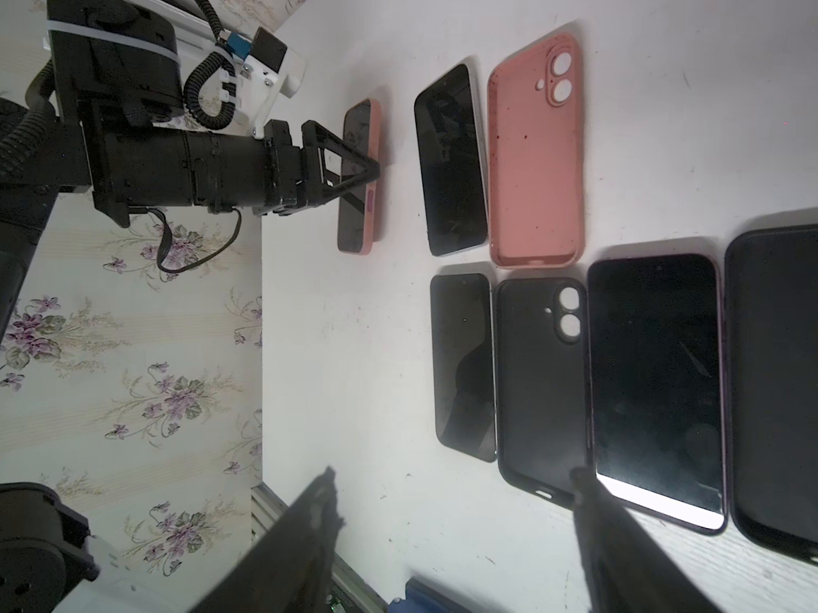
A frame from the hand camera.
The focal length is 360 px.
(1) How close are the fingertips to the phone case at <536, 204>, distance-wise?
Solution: About 0.221 m.
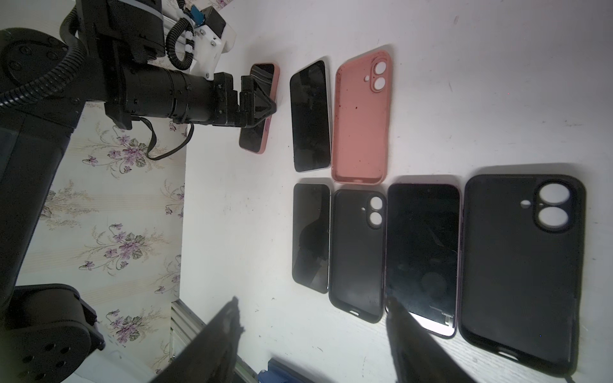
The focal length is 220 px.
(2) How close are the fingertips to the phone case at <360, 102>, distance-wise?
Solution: About 0.255 m.
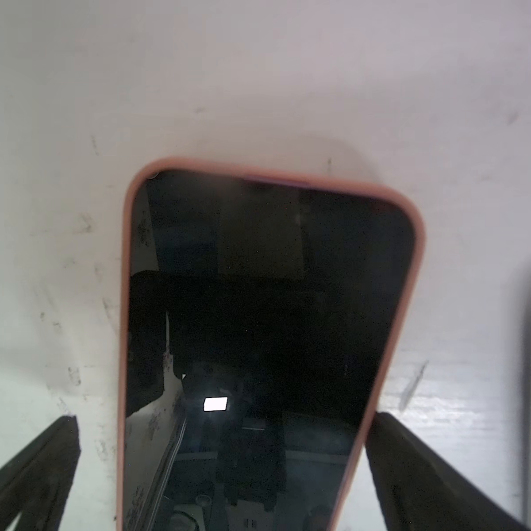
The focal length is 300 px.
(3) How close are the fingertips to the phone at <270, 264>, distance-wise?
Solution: About 0.055 m.
